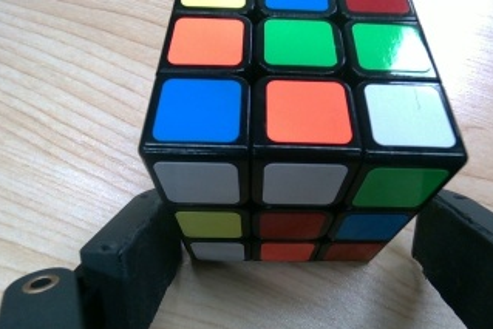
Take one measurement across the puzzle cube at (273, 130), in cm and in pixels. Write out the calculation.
Physical size ≈ 5.0 cm
Endpoints: (142, 130), (458, 130)
Size in the image = 458 - 142 = 316 px
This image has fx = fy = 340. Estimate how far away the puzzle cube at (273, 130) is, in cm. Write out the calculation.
Depth = focal length * physical size / size in the image = 340 * 5.0 / 316 = 5.4 cm
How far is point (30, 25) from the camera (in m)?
0.158
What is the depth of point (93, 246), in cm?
6.2
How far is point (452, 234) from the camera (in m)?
0.076
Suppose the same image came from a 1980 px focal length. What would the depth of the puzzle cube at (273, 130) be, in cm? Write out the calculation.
Depth = focal length * physical size / size in the image = 1980 * 5.0 / 316 = 31.3 cm
